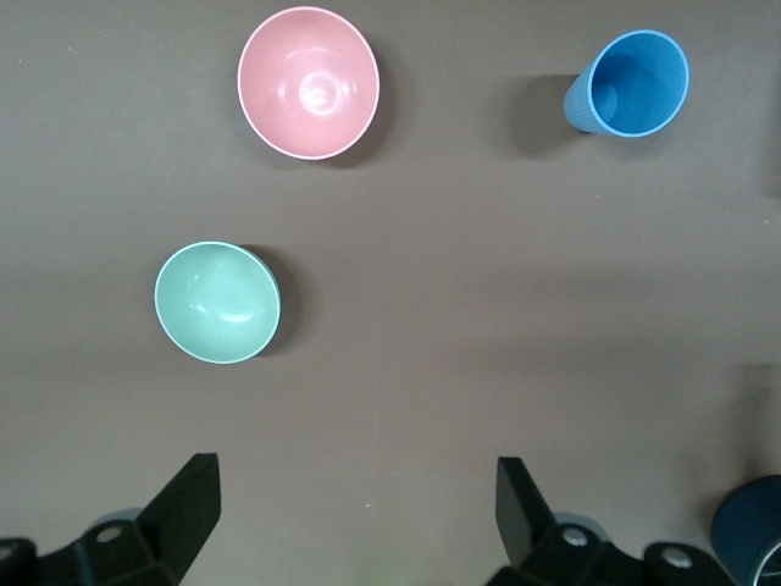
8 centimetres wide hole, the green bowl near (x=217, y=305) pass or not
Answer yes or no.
no
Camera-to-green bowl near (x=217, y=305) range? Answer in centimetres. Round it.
Somewhere near 54 centimetres.
